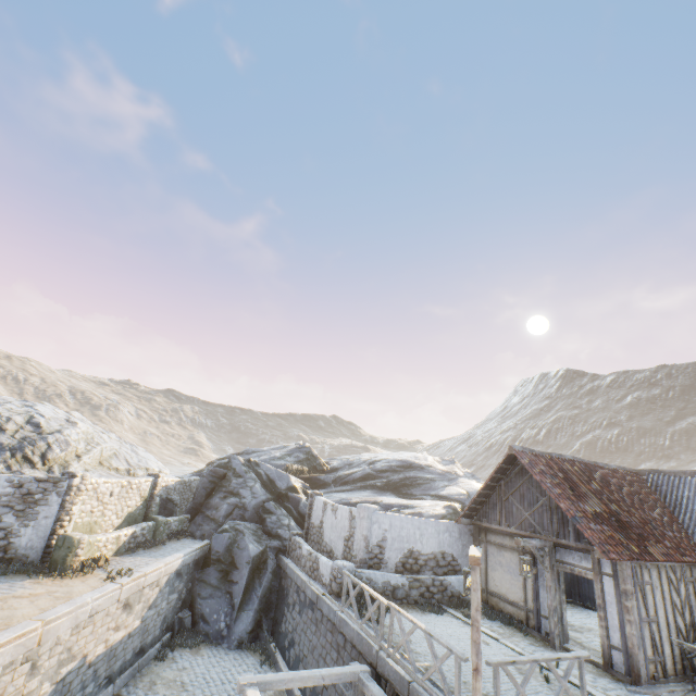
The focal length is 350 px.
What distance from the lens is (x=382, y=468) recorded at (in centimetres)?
2967

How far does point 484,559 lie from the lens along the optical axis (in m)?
14.1

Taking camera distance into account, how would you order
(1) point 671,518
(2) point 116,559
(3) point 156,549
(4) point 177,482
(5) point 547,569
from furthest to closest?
(4) point 177,482 > (3) point 156,549 > (2) point 116,559 > (1) point 671,518 > (5) point 547,569

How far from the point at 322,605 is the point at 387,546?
3190mm

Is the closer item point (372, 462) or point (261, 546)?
point (261, 546)

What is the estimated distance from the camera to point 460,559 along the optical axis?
14.7 metres

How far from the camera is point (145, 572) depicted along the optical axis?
1273 cm

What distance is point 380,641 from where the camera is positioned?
9391 mm

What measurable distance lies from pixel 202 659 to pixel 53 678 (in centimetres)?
672

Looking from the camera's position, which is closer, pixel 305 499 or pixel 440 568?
pixel 440 568

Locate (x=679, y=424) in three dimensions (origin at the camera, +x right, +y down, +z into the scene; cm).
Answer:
(7517, 1740, 7900)

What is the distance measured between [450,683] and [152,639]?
40.0 ft

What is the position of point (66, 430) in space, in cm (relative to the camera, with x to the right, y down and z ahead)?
(-1738, 508, 2152)

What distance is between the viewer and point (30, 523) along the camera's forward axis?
1227cm

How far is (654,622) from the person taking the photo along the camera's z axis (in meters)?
9.78

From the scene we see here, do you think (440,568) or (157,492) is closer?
(440,568)

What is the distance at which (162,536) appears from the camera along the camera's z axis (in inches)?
706

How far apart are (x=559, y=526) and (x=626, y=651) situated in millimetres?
3161

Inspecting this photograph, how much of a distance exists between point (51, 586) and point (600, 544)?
16571 mm

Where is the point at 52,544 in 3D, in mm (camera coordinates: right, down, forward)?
(-10552, 7016, 12438)

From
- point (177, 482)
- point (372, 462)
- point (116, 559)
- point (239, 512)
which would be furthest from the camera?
point (372, 462)

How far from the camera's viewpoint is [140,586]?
12.4 m

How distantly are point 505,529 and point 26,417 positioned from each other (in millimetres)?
26404
